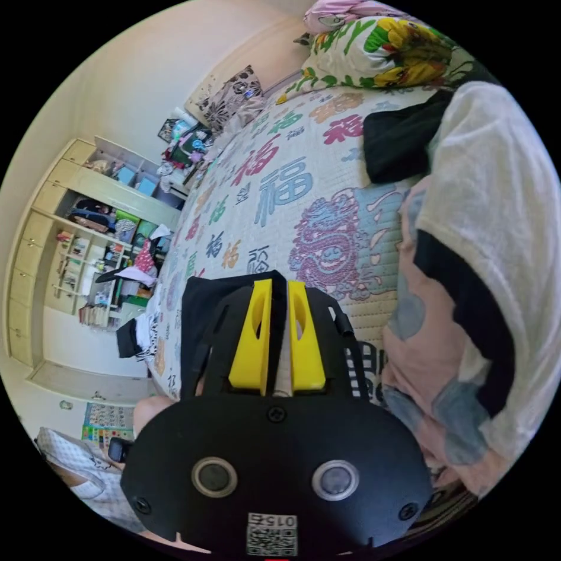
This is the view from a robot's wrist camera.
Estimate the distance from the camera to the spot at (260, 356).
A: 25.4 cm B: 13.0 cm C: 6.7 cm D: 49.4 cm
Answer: C
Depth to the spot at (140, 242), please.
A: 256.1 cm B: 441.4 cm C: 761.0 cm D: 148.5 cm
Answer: D
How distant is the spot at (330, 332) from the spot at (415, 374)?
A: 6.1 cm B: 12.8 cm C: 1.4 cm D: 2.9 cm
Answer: A
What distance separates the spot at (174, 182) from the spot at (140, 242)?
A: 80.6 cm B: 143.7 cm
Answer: A
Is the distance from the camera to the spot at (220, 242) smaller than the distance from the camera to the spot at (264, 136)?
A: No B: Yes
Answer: B
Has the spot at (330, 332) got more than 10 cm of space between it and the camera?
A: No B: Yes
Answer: A
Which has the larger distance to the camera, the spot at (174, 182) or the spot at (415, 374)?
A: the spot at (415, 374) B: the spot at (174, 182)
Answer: B
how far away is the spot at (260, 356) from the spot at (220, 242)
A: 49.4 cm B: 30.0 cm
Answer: B
